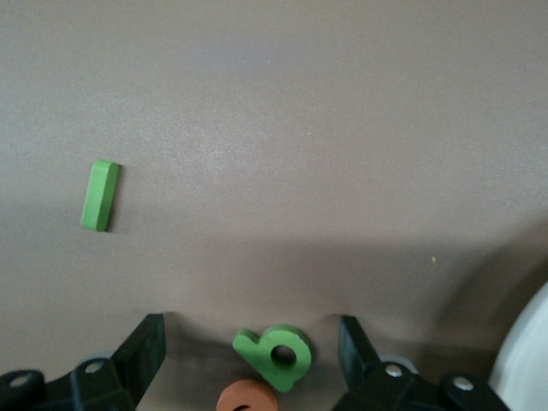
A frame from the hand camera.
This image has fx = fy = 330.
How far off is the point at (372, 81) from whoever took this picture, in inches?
5.7 in
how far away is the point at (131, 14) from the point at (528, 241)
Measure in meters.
0.206 m
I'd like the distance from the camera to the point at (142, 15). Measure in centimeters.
15.3 cm
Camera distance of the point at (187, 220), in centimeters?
15.3 cm
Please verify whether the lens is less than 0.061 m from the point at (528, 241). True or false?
false
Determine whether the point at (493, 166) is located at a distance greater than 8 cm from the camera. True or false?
true
